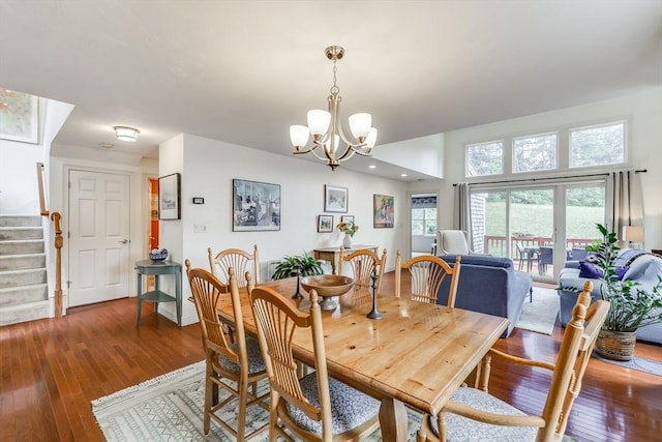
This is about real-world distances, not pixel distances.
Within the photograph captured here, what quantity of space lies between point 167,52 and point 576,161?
7318mm

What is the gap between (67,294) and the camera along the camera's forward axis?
4.15m

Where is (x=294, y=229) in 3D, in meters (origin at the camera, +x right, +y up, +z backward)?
(-0.61, -0.14, -4.88)

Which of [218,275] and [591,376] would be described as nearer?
[591,376]

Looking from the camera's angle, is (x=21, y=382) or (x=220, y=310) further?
(x=21, y=382)

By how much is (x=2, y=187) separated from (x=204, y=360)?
15.1 feet

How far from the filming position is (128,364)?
2.63 meters

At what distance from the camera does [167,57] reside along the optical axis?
187 cm

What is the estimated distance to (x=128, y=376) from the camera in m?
2.44

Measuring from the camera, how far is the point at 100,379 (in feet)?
7.82

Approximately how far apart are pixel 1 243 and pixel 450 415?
570 centimetres

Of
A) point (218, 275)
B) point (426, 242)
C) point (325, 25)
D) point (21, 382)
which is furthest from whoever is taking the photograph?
point (426, 242)

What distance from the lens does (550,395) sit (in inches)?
37.4

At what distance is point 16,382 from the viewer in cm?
233

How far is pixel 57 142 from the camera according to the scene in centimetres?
395

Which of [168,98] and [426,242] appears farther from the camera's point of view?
[426,242]

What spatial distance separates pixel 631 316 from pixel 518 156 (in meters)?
4.90

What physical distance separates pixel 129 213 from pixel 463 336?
517 centimetres

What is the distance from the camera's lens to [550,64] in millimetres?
1939

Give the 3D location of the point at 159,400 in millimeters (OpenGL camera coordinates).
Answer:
(-1230, -1285, -2123)

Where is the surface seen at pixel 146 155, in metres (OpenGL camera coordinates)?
(-2.94, 1.04, -4.70)

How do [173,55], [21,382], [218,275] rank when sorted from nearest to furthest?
1. [173,55]
2. [21,382]
3. [218,275]

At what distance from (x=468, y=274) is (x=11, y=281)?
5.63 metres
